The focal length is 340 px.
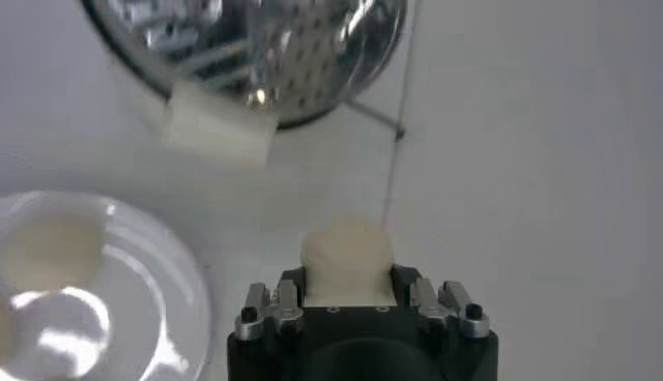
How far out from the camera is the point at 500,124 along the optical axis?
2.294 ft

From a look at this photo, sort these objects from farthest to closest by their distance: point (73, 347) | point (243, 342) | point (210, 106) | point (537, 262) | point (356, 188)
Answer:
point (537, 262) > point (356, 188) > point (73, 347) > point (210, 106) > point (243, 342)

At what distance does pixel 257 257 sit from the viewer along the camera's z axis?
1.532ft

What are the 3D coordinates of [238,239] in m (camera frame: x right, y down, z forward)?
(-0.128, 0.057, 0.457)

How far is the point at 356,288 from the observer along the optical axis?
0.221 m

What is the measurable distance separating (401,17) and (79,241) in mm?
412

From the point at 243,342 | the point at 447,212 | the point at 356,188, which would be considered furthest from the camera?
the point at 447,212

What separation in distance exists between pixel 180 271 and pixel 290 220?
157 mm

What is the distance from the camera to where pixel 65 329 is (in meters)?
0.364

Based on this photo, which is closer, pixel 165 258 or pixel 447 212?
pixel 165 258

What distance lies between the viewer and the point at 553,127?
30.45 inches

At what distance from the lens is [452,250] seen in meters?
0.622

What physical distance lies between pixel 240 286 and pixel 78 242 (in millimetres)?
190

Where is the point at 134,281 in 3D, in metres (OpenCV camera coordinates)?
(-0.233, 0.098, 0.394)

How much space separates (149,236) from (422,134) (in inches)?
18.02

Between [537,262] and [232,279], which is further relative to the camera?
[537,262]

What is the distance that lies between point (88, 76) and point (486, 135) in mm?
656

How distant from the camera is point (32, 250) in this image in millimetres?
354

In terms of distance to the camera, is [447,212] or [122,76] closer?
[122,76]

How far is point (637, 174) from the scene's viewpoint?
0.917 m

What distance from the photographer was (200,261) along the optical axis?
0.430 meters

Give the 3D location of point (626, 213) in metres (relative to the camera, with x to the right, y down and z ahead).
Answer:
(0.764, 0.044, 0.883)

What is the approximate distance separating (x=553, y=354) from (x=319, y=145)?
2.226 ft
